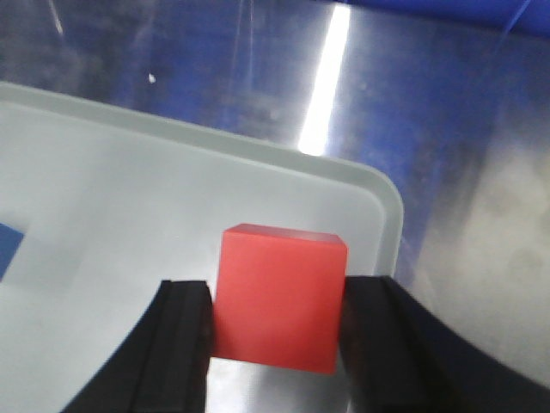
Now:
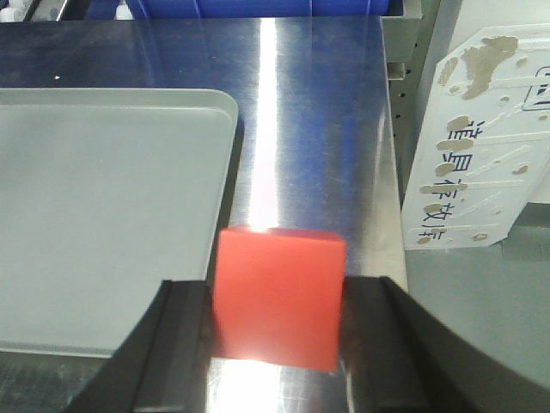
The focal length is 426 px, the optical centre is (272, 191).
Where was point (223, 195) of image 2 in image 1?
hidden
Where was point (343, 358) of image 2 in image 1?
on the gripper
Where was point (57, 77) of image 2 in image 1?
[151, 79]
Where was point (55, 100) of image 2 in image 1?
[152, 130]
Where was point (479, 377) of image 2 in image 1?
on the gripper
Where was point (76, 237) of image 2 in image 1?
hidden
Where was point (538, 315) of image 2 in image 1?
out of view
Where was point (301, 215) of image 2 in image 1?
hidden
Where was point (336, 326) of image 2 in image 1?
moved
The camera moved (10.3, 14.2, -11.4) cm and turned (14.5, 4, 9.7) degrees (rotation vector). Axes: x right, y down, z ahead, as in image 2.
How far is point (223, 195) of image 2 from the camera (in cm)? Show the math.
In image 1: hidden, so can't triangulate
Estimated depth: about 32.8 cm
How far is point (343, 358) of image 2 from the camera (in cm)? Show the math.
In image 1: it moves with the camera, so can't triangulate
Estimated depth: about 11.0 cm
